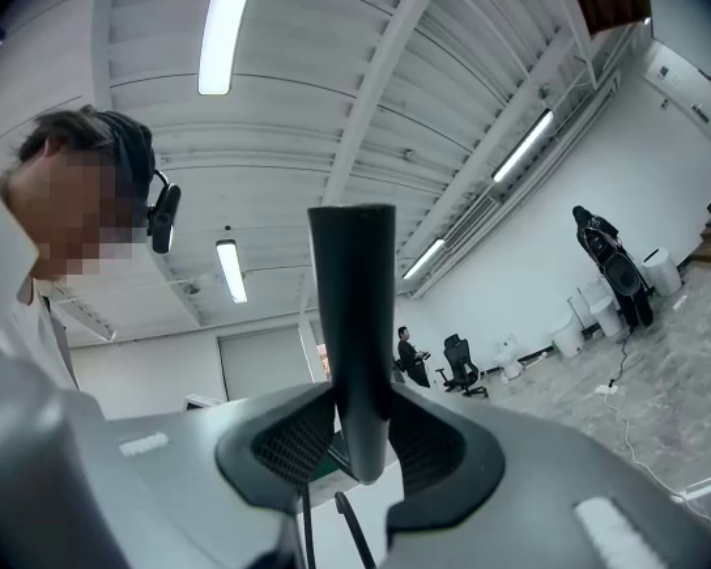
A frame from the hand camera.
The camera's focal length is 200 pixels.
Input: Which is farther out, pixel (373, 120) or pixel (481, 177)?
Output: Pixel (481, 177)
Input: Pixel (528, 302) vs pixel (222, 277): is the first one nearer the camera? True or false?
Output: False
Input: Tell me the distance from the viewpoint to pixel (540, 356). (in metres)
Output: 2.52 m
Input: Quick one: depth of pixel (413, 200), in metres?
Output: 2.52 m
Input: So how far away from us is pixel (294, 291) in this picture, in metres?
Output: 3.42 m
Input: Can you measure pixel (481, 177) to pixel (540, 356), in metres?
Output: 3.22 m
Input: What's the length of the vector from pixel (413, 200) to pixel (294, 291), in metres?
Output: 2.44 m
